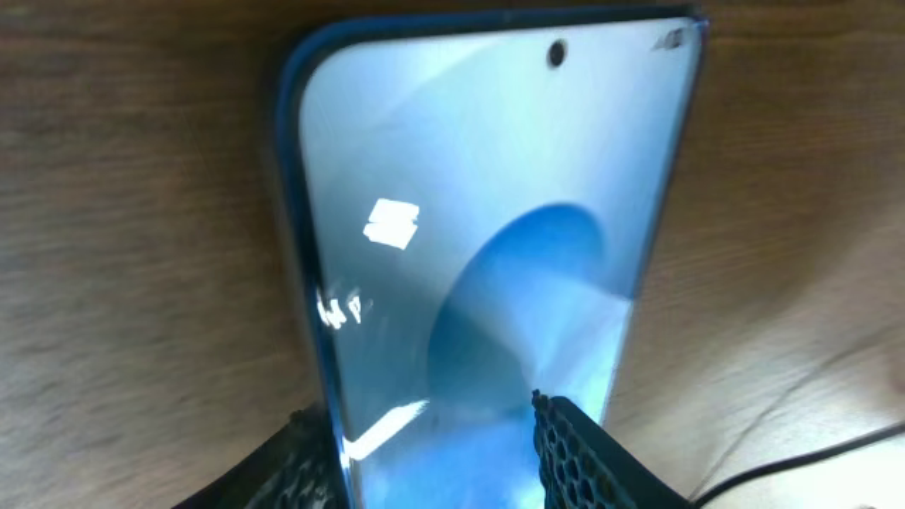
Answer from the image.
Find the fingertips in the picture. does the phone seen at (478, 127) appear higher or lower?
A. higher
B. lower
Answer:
A
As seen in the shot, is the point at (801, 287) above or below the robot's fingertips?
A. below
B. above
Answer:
B
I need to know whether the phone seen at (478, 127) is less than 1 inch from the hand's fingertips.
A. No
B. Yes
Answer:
A
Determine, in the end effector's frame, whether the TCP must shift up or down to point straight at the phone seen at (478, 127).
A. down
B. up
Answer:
B
